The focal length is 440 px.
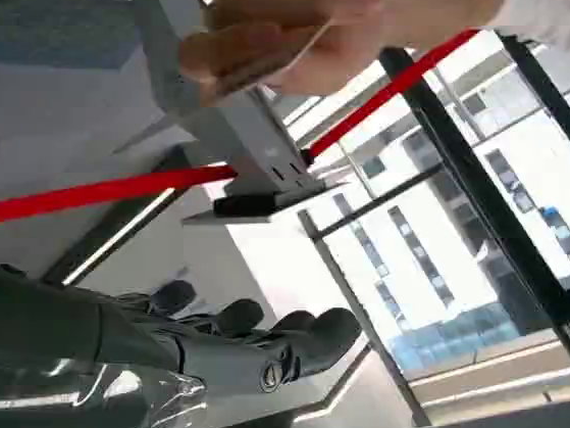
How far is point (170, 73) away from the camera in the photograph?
1.298 meters

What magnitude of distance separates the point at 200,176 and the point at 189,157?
1979 mm

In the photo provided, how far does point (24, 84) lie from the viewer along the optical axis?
5.358 ft

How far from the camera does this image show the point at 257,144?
50.25 inches

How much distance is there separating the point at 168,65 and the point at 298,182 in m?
0.523

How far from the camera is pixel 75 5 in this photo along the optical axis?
1.424 meters

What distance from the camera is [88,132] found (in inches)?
87.60

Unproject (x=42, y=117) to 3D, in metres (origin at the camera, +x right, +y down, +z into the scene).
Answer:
(-1.102, -0.436, 1.893)

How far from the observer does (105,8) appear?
1.511 m

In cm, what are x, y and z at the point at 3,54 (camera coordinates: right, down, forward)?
(-98.5, -55.9, 144.0)

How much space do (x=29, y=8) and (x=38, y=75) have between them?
1.176 feet

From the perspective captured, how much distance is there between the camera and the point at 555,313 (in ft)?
9.540

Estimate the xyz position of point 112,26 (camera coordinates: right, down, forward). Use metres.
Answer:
(-0.658, -0.718, 1.613)

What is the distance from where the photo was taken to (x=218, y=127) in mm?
1251

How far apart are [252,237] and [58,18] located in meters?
2.093

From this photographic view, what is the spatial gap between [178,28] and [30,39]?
601mm

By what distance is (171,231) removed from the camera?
3.318 metres

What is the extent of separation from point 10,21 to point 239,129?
850mm
